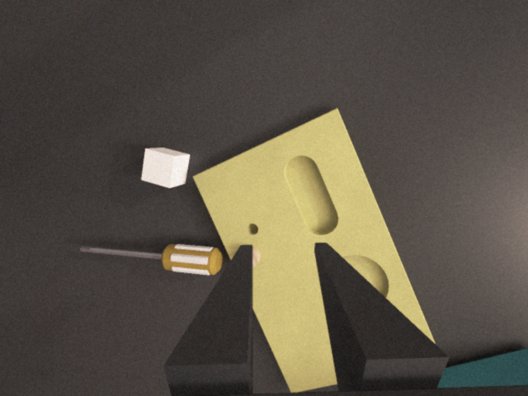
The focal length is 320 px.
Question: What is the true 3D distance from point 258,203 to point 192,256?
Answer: 6.2 centimetres

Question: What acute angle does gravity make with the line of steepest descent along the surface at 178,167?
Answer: 0°

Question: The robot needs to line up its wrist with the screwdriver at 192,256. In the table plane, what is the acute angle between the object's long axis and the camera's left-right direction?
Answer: 0°

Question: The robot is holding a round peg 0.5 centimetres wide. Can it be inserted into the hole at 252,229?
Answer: yes

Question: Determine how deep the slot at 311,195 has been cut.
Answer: 0.7 centimetres

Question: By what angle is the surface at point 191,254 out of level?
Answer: 52°

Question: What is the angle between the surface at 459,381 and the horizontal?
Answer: 61°

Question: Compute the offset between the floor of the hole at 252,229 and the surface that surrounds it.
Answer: 0.6 centimetres

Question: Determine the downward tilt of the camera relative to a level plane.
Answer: 72°

